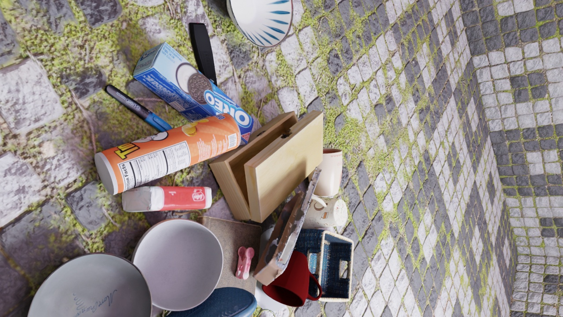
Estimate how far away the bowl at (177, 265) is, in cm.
61.4
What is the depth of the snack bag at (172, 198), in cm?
61.7
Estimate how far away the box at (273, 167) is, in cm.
80.1
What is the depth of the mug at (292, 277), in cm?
79.0
